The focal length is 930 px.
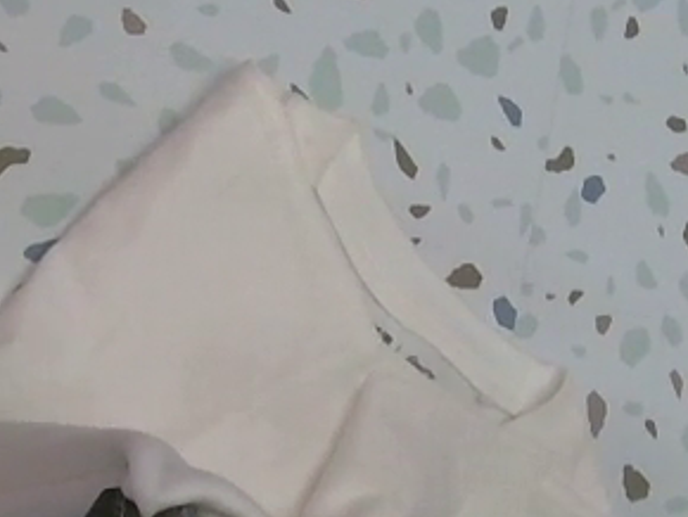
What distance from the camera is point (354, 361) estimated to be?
37.5 centimetres

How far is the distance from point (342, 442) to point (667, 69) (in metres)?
0.264

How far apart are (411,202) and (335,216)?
1.51 inches

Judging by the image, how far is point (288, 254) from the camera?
36.8cm

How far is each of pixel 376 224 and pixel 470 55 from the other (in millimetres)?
94

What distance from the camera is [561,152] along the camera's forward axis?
45.3cm

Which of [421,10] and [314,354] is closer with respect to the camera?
[314,354]

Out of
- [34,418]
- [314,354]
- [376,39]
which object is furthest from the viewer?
[376,39]

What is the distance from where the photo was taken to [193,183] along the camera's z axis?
0.351 meters

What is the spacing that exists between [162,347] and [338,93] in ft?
0.432

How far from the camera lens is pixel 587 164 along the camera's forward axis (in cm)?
46.0

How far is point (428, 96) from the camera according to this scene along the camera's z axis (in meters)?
0.417

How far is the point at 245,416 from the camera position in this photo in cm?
34.5

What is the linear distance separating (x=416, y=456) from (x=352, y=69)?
161 millimetres

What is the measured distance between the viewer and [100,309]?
0.321m

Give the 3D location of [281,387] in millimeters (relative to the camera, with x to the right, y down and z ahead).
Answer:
(-24, 50, 356)

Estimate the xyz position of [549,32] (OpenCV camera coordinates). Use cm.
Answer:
(9.2, -10.3, 46.0)

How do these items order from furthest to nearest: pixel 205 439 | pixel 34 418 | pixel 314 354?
1. pixel 314 354
2. pixel 205 439
3. pixel 34 418

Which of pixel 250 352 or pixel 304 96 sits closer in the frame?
pixel 250 352

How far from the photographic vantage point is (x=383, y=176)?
398 mm

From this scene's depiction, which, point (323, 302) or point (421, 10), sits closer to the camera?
point (323, 302)

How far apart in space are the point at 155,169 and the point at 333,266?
0.271 ft

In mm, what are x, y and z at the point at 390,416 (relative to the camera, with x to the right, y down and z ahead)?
(18, 64, 379)
